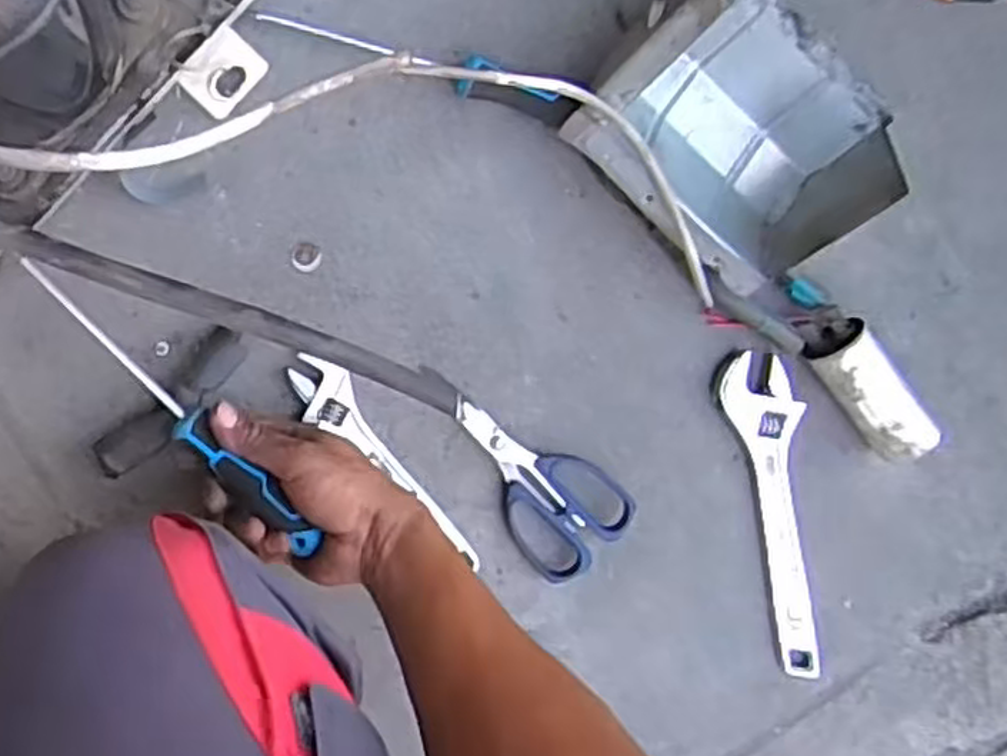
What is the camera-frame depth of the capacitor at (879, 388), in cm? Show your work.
Edges: (824, 326), (916, 459)
Physical size parallel to the image plane ≈ 11.4 cm
Size in the image = sqrt((916 - 824)^2 + (459 - 326)^2) = 162 px
Focal length ≈ 940 px
Distance from the camera = focal length * physical size / size in the image = 940 * 11.4 / 162 = 66.1 cm
